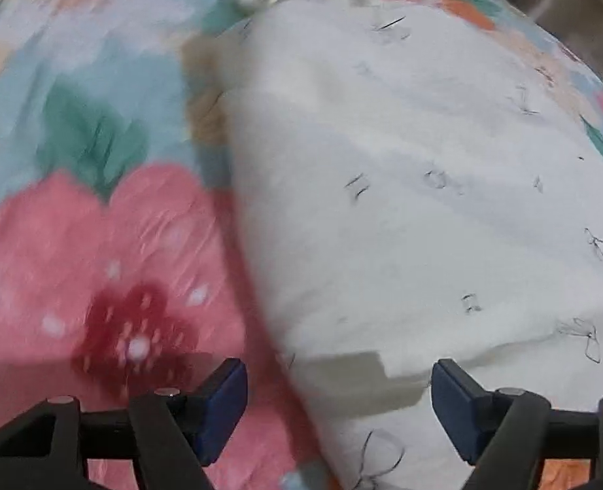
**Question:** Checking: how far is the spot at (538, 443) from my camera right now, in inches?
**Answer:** Around 2.9 inches

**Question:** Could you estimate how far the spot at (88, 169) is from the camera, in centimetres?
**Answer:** Around 19.4 centimetres

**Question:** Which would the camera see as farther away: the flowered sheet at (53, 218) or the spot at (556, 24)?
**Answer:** The spot at (556, 24)

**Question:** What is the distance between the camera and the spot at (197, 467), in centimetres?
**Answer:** Around 7.2 centimetres

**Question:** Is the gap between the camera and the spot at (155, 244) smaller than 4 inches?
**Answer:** Nope

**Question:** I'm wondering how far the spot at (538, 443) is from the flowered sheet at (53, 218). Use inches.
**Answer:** Around 7.0 inches

